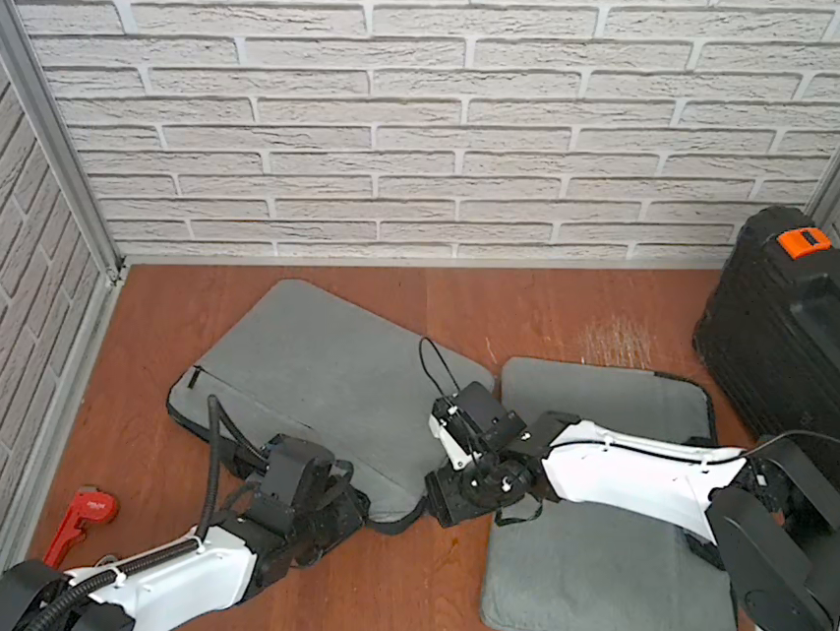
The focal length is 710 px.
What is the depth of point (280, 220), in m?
1.209
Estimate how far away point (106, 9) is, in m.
0.929
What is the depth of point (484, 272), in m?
1.228
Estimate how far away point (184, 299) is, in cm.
118.5
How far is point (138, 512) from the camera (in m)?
0.948
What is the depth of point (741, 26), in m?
0.952
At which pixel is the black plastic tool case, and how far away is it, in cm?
(796, 347), 87.7 cm
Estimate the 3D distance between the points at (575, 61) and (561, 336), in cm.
40.9
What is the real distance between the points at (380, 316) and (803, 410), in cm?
60.4
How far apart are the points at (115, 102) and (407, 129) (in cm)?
42.8
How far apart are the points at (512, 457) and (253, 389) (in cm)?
47.5
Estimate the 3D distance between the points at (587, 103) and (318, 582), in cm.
76.3
